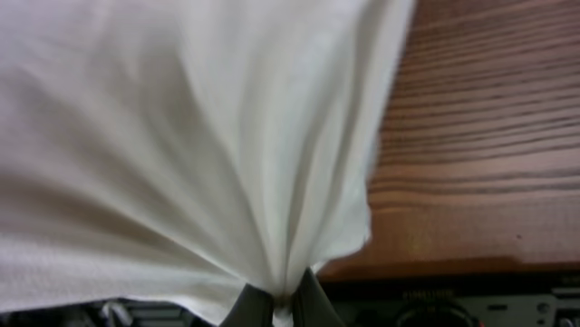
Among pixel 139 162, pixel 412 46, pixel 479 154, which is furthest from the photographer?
pixel 139 162

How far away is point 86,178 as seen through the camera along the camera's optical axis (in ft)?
0.83

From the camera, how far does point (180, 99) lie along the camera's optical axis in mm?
228

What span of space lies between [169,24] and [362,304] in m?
0.29

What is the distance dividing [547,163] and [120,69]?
1.096ft

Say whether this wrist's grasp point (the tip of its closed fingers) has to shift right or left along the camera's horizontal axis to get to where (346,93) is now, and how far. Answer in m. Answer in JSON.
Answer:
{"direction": "right", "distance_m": 0.043}

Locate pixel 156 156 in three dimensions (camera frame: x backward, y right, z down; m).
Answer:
(-0.243, -0.109, -0.005)

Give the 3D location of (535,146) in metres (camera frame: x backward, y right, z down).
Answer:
(-0.214, 0.183, -0.012)

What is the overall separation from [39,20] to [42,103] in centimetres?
6.5

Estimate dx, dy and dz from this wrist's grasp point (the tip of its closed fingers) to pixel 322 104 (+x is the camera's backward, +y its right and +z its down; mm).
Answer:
(-121, 26, -78)

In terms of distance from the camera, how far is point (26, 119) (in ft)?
0.82

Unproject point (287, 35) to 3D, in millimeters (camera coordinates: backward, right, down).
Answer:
(-201, 0, -87)

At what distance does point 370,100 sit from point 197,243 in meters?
0.18

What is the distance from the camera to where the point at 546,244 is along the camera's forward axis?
0.25 meters

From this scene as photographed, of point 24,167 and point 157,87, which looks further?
point 24,167

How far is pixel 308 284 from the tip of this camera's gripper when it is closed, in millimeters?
25

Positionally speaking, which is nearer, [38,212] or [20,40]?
[20,40]

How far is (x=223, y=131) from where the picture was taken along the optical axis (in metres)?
0.23

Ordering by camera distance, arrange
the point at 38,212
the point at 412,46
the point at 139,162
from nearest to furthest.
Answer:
the point at 412,46 < the point at 139,162 < the point at 38,212

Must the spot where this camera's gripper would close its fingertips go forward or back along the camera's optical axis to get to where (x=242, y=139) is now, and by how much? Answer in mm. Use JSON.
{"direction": "forward", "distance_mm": 136}

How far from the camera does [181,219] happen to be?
25.0cm

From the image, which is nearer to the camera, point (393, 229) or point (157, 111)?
point (157, 111)

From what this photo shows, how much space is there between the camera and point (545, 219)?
0.783 ft

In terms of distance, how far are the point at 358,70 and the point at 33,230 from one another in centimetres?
31.9

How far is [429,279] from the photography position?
28.3cm

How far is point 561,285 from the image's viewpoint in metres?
0.26

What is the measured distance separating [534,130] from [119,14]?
0.31 meters
